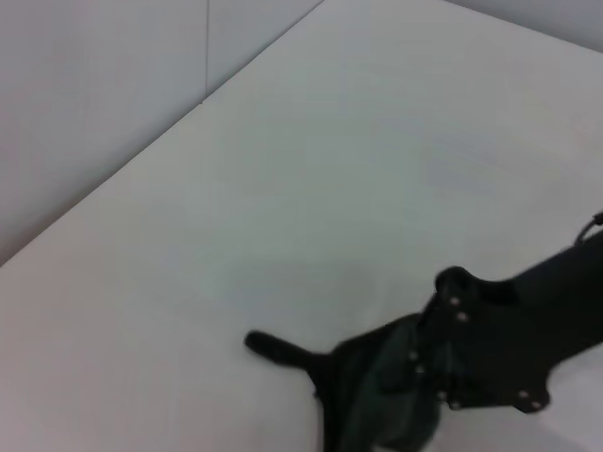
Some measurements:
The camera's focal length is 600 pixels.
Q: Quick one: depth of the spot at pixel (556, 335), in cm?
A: 29.8 centimetres
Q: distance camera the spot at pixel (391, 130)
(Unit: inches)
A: 22.9 inches
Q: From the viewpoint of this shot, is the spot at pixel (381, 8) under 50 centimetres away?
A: No
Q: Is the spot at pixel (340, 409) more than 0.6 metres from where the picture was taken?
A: No
